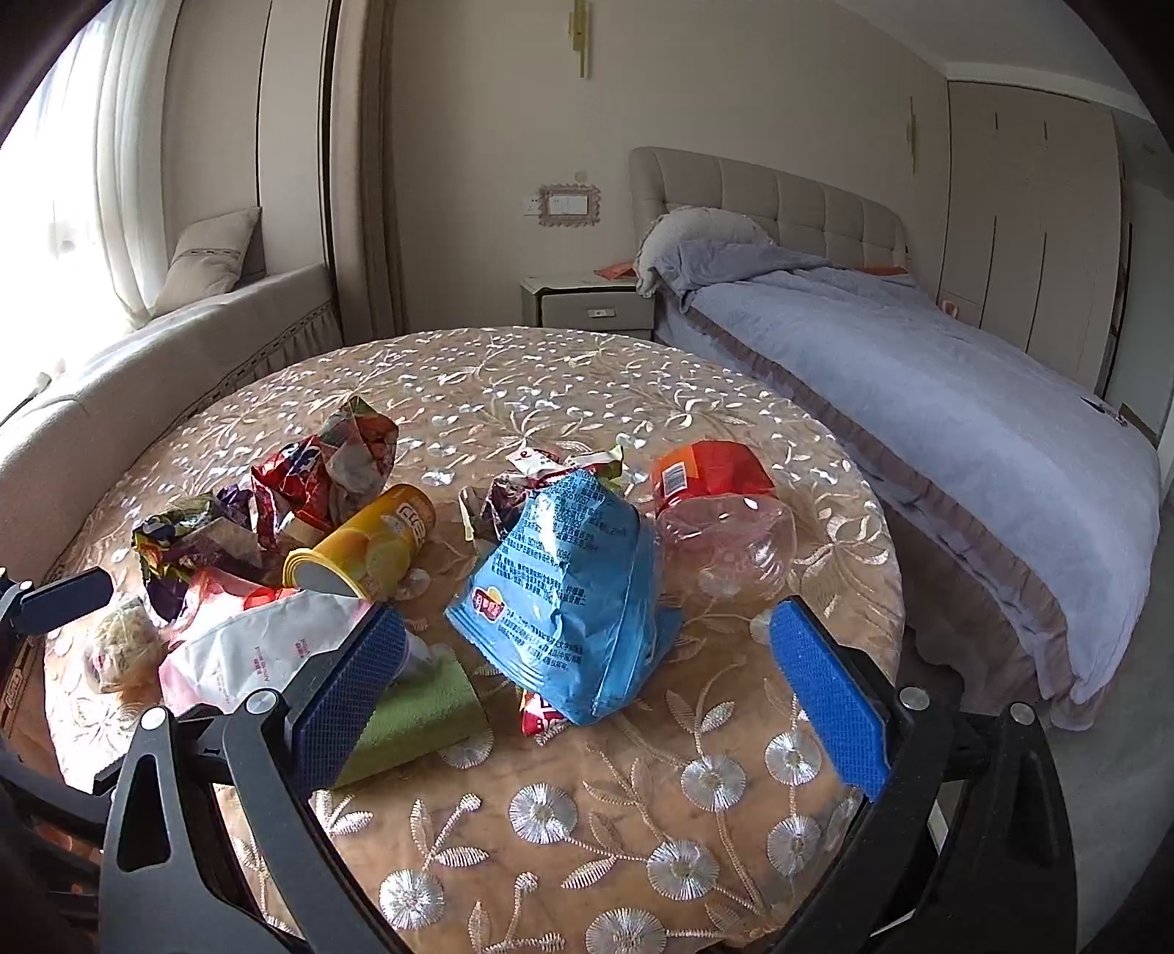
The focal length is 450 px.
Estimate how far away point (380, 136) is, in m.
1.19
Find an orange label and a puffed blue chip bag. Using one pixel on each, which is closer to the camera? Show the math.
Orange label: at (712, 472), depth: about 24.2 cm
Puffed blue chip bag: at (573, 594), depth: about 14.1 cm
Compare the depths: 14.1 < 24.2
Answer: puffed blue chip bag
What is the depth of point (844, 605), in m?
0.20
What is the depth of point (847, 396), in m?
0.85
